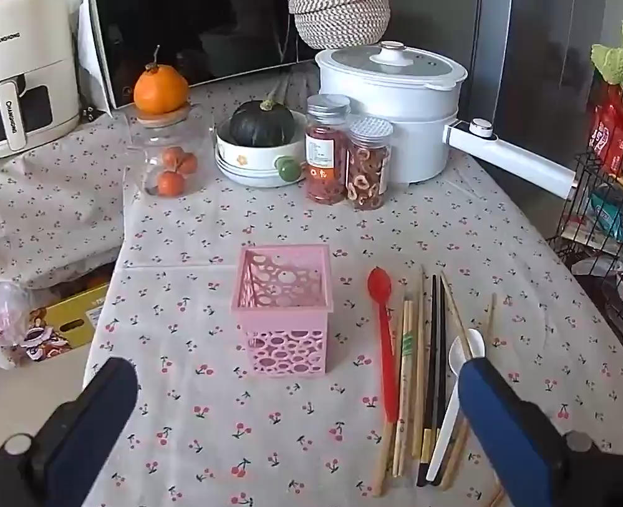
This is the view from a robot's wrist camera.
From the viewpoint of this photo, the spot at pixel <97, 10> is 43.2 centimeters away.
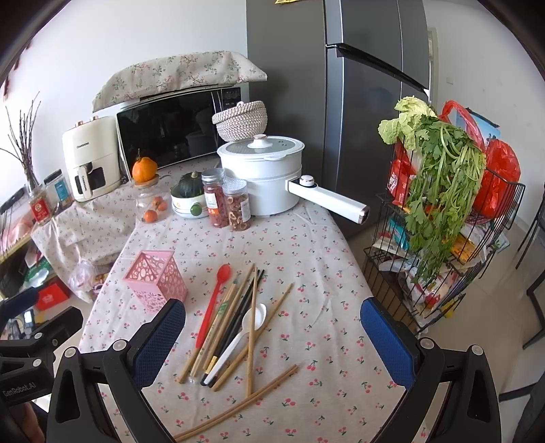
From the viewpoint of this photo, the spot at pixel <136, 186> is 50.7 centimeters away.
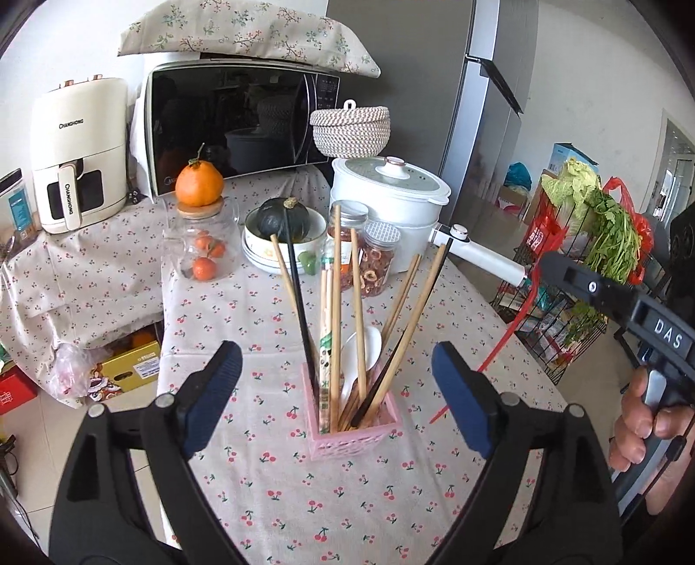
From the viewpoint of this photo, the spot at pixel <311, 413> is 19.4 centimeters away.
